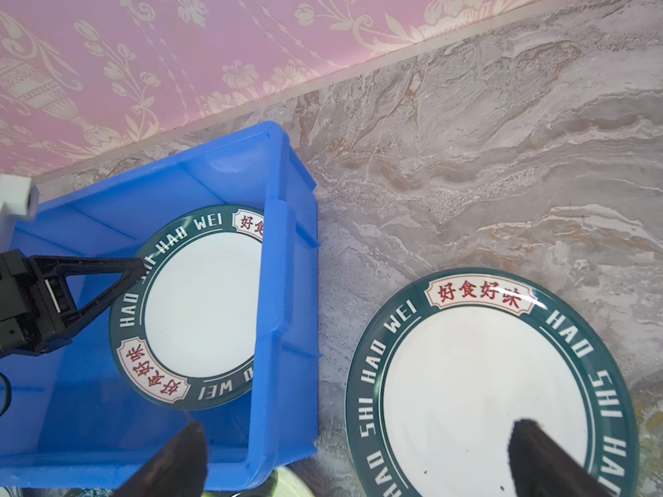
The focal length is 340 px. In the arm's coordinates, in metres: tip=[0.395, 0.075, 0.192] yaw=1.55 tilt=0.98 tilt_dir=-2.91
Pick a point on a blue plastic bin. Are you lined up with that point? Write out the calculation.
Blue plastic bin: pixel (79, 431)
Spot straight below the gripper: (440, 433)
Offset right in the picture ≈ -0.369 m
Offset up in the picture ≈ 0.003 m
Picture right, in the arm's axes = (cos(yaw), sin(yaw)) = (cos(1.55), sin(1.55)) = (0.021, 1.000)
Picture up, in the arm's axes = (-sin(yaw), cos(yaw)) = (-1.000, 0.021)
Move = offset right · picture right + offset up · picture up = -0.369 · (0.021, 1.000) + 0.003 · (-1.000, 0.021) = (-0.011, -0.369) m
Target = tip + move = (0.395, 0.075) + (-0.011, -0.369) = (0.384, -0.294) m
Length of the move = √((-0.011)² + (-0.369)²) = 0.369 m
Lined up (within 0.02 m)? 0.369 ≥ 0.02, so no
